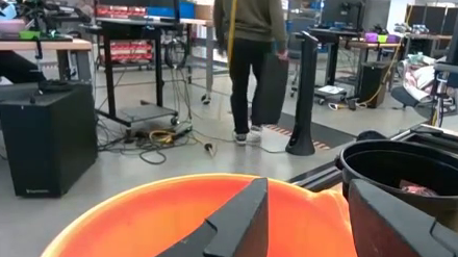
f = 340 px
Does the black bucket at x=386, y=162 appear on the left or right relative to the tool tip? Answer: right
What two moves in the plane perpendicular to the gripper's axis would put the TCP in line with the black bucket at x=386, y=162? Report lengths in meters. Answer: right 0.121 and down 0.120
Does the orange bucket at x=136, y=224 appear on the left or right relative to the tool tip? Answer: left
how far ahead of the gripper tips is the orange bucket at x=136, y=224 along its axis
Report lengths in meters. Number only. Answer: 0.087
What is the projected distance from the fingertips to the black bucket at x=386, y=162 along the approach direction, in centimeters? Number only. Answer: 28.5
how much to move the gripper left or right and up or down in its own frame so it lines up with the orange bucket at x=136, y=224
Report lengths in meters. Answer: left 0.103 and down 0.073
